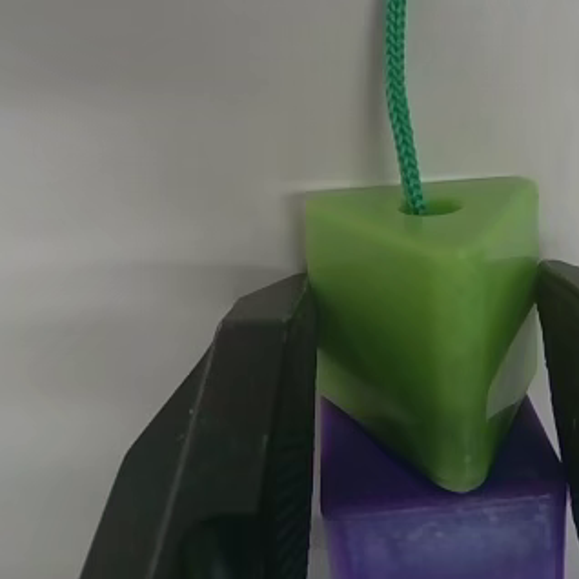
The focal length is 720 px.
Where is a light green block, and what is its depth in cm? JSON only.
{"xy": [426, 297], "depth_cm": 8.0}
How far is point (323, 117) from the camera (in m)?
0.10
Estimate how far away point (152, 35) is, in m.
0.09
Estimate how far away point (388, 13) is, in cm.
9.2
